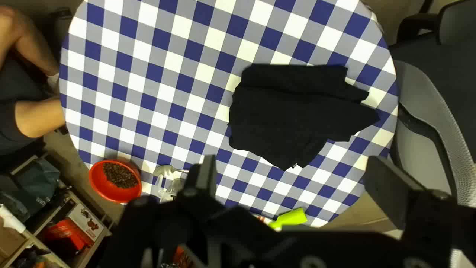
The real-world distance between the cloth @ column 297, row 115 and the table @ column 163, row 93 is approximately thirty-six centimetres.
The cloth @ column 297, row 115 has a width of thirty-eight centimetres.
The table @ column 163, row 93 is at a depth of seventy-four centimetres.
